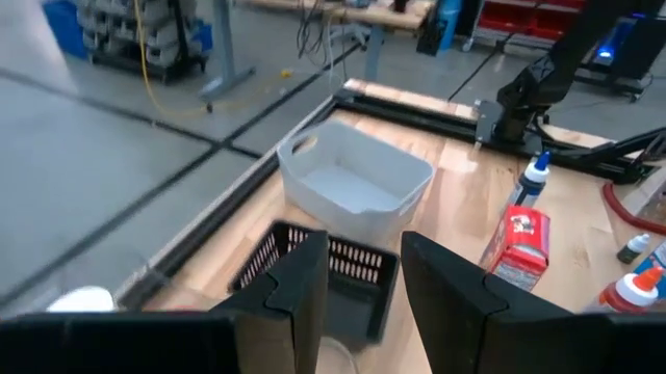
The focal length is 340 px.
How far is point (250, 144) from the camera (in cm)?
215.9
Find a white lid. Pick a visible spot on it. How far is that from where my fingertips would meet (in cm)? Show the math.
Where the fingertips would meet: at (367, 248), depth ≈ 11.0 cm
White lid: at (88, 299), depth ≈ 24.5 cm
Ahead = object depth − fingertip depth = 24.5 − 11.0 = 13.5 cm
Right of the fingertips ≈ -19.2 cm
Down from the fingertips ≈ 6.2 cm
Distance = √(ahead² + right² + down²) = √(13.5² + (-19.2)² + 6.2²) = 24.3 cm
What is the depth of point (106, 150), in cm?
198.8
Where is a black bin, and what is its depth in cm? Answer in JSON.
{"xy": [364, 265], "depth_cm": 39.4}
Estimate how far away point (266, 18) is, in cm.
447.2
